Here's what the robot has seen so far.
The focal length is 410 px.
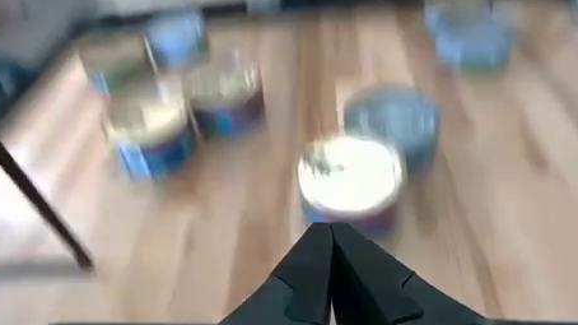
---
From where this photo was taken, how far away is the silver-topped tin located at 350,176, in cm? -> 30.9
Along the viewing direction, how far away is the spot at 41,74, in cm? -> 58.9
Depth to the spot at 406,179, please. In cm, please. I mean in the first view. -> 35.6
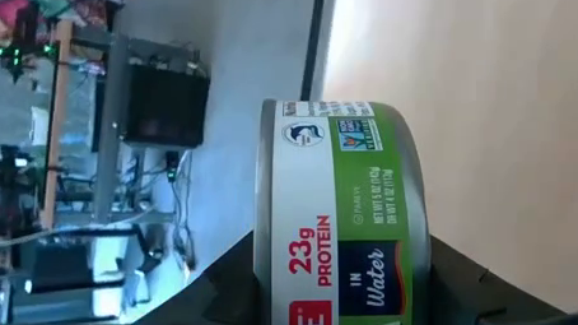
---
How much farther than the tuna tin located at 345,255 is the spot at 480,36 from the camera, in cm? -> 23.9
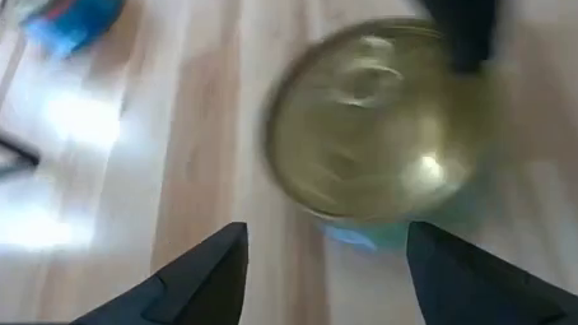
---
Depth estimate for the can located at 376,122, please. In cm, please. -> 16.7
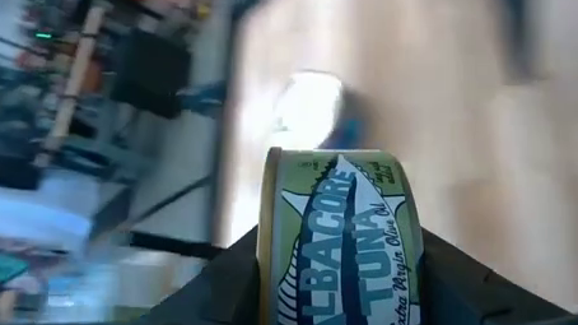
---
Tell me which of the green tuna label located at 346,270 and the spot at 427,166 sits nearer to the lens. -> green tuna label located at 346,270
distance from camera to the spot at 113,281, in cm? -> 25.1
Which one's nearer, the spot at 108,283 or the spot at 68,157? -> spot at 108,283
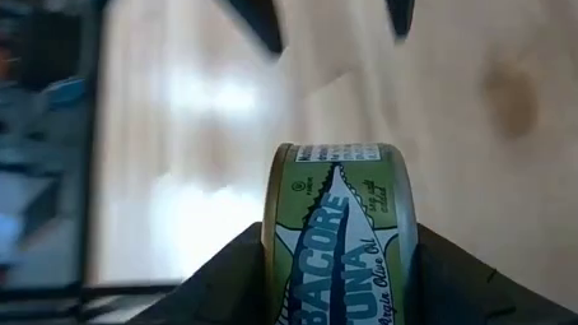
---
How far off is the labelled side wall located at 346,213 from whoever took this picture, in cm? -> 8.4
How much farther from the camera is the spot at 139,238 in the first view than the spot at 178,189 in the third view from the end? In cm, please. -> 13.0
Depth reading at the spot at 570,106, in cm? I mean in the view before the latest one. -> 23.5
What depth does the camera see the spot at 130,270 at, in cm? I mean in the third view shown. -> 20.2
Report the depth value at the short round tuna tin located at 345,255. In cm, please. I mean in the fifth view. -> 8.1
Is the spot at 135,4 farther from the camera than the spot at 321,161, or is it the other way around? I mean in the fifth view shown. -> spot at 135,4
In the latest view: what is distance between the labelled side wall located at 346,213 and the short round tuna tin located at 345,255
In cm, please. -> 0.9
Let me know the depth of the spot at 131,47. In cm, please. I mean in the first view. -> 55.1
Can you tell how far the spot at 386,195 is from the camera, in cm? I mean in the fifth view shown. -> 8.5
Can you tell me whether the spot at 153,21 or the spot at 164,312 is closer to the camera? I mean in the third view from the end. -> spot at 164,312
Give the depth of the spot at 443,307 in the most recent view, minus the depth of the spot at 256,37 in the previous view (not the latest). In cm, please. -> -55.1
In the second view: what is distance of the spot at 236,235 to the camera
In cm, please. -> 235.3
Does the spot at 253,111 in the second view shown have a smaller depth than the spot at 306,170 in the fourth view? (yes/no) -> No.
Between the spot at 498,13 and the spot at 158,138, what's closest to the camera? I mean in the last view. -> spot at 498,13
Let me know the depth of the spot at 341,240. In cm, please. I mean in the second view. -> 7.4
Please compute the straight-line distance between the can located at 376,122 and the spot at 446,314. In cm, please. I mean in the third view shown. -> 9.6
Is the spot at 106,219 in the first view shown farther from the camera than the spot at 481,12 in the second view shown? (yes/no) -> Yes.
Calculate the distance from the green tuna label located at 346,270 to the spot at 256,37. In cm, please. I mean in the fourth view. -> 58.6
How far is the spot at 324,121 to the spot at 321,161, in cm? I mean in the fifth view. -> 15.6
